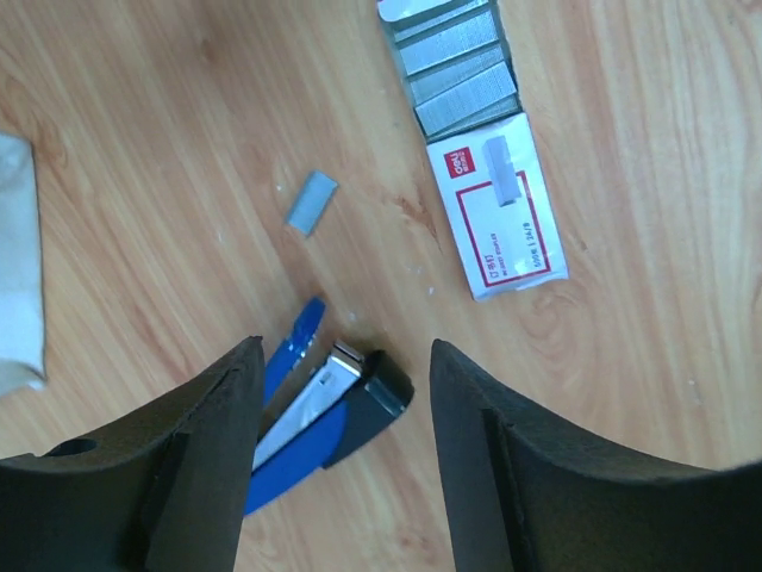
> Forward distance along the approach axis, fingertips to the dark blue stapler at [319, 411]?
2.9 centimeters in the pointing direction.
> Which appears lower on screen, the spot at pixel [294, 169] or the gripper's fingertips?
The gripper's fingertips are lower in the image.
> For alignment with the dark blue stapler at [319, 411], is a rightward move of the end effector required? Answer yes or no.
No
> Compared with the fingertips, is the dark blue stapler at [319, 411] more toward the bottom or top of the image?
The dark blue stapler at [319, 411] is nearer the bottom of the image than the fingertips.
